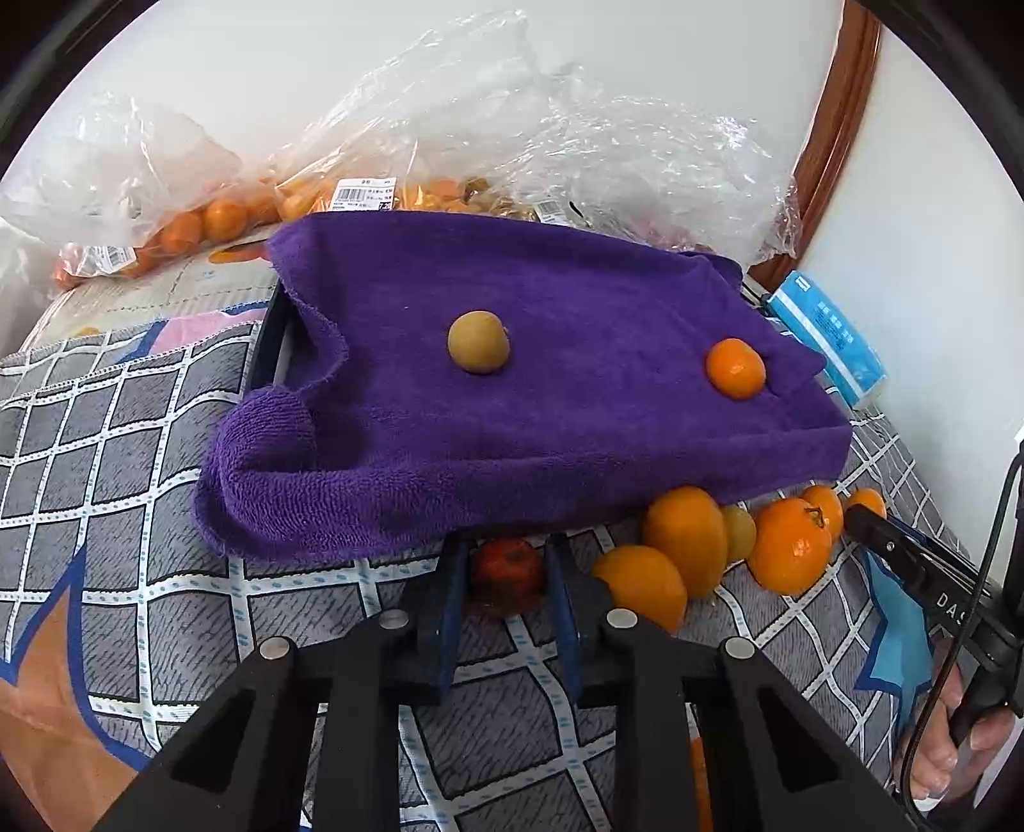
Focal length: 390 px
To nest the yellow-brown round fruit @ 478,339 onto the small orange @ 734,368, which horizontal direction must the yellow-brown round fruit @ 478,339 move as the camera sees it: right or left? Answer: Right.
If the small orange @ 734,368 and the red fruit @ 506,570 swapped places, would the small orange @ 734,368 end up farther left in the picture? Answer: Yes.
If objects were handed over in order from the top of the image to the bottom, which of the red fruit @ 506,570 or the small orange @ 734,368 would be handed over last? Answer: The red fruit.
